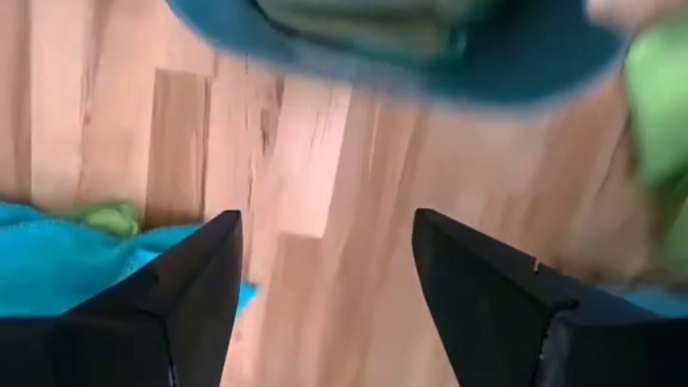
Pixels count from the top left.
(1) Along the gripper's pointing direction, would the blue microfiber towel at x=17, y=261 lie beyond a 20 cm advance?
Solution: no
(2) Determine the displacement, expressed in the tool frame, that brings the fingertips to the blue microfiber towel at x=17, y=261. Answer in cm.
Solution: left 19.8 cm, then down 11.5 cm, then forward 14.9 cm
